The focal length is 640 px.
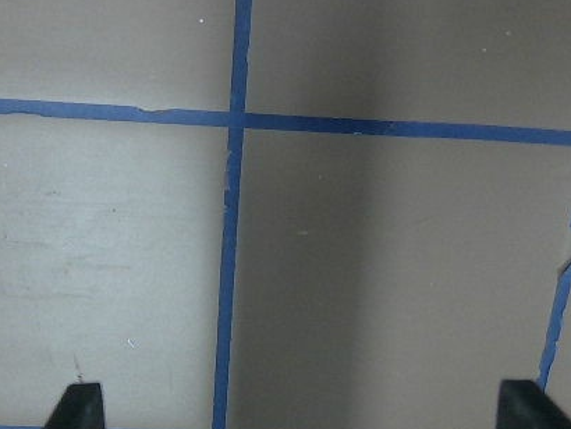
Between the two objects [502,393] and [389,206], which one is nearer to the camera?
[502,393]

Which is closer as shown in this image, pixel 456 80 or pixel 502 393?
pixel 502 393

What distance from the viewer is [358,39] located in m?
0.42

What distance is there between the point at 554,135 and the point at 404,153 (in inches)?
3.97

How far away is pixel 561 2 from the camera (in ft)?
1.40

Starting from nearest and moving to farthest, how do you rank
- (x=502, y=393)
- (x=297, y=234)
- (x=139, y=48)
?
(x=502, y=393) < (x=139, y=48) < (x=297, y=234)

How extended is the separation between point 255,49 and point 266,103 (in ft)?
0.11

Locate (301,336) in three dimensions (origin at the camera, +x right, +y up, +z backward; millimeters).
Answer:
(11, -86, -455)

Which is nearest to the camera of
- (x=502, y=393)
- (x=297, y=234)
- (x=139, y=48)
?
(x=502, y=393)

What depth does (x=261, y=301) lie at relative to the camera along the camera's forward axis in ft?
1.47

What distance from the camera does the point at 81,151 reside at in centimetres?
41.6

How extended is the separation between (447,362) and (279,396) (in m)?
0.12

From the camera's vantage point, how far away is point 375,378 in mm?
465

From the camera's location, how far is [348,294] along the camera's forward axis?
0.45m

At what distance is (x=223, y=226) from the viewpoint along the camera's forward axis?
0.43m

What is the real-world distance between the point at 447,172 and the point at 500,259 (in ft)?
0.24

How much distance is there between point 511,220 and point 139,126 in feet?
0.85

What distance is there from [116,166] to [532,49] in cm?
28.1

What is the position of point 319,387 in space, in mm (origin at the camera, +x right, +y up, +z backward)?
(25, -125, -464)

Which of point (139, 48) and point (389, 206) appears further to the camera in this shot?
point (389, 206)

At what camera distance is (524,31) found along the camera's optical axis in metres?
0.43

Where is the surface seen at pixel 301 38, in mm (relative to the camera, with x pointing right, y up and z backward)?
(10, 112, -414)

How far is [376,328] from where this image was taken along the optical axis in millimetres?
457
